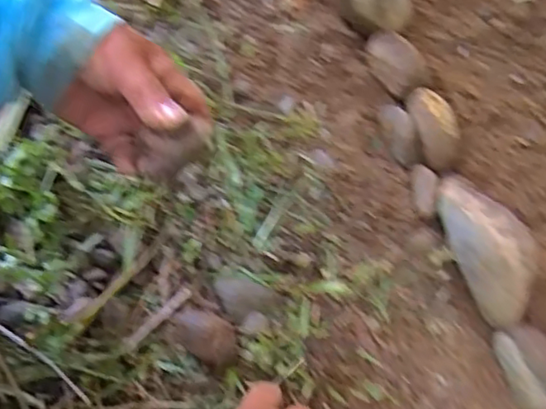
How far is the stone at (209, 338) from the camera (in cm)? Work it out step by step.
Edge pixels: (178, 312), (235, 361)
True size ≈ 6.4 cm
Apparent size = sqrt((235 - 178)^2 + (361 - 312)^2) = 75 px
Focal length ≈ 600 px
Depth = focal length * true size / apparent size = 600 * 6.4 / 75 = 51.2 cm
